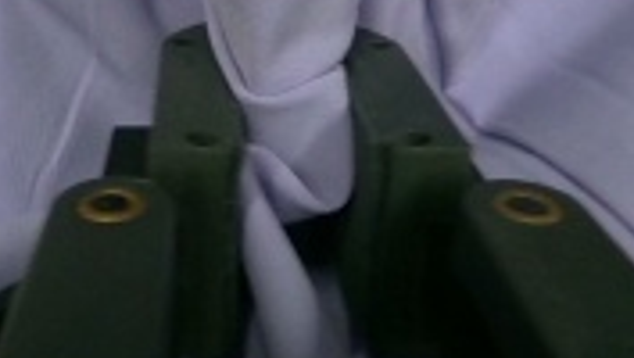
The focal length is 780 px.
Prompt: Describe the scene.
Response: Dark gripper parts reach in from the bottom of the view, with a bunched fold of pale lavender fabric between the jaws. More of the same fabric fills the background in loose folds. Brass-colored rings are visible on the dark parts at the lower left and lower right.

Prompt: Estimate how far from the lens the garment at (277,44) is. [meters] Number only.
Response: 0.077

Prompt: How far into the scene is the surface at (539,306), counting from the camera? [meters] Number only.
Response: 0.056

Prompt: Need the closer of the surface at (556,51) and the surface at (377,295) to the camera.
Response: surface at (377,295)

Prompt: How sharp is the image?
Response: The image is soft and blurry, with little fine detail.

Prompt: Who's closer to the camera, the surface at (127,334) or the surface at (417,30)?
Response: surface at (127,334)

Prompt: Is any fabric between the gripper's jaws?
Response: Yes, a fold of pale fabric.

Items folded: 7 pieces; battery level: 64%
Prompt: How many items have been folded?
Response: 7 pieces have been folded.

